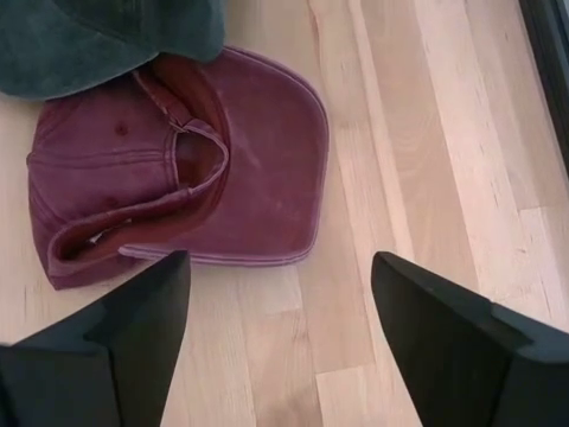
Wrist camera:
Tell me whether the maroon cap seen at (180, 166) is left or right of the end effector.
left
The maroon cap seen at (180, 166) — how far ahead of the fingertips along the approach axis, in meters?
0.18 m
